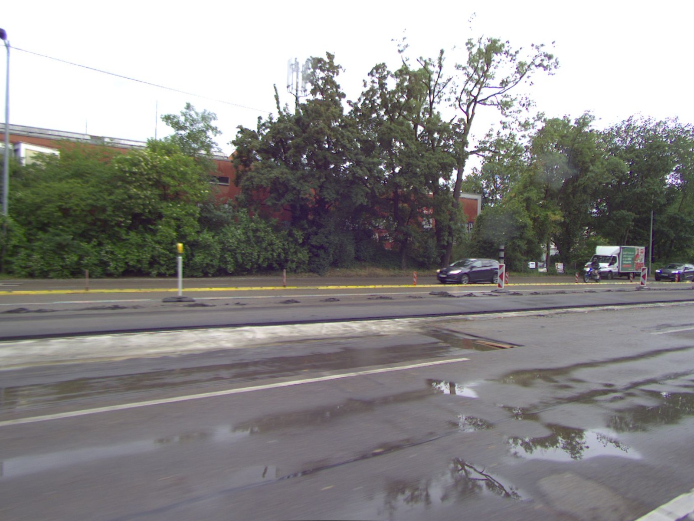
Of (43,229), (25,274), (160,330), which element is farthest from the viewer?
(43,229)

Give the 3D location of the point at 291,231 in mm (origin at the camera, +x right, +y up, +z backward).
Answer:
(-3366, 1673, -25472)

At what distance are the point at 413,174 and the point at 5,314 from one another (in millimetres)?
22397

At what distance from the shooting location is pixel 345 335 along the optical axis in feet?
26.3

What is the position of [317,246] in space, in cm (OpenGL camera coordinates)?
(-180, 83, -2589)

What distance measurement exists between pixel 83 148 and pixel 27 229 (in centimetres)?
543

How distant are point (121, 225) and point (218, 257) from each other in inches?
194

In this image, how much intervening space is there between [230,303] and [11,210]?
14.5m

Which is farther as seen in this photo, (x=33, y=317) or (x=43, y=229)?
(x=43, y=229)

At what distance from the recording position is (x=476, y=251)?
119ft

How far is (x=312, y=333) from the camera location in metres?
8.34

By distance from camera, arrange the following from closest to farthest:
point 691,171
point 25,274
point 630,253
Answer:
point 25,274, point 630,253, point 691,171

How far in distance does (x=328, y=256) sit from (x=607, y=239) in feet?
115

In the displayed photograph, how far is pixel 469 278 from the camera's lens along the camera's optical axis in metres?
24.6

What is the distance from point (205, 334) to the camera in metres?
7.60

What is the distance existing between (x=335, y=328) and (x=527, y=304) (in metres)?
7.97

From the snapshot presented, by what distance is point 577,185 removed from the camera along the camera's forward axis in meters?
42.7

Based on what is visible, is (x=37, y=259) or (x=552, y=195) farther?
(x=552, y=195)

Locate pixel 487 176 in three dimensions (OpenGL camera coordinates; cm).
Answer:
(2230, 1278, -6888)

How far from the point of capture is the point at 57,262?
18.6 m

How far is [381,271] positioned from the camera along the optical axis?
2846 cm

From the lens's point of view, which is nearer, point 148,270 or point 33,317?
point 33,317

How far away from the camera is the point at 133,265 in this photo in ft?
67.0
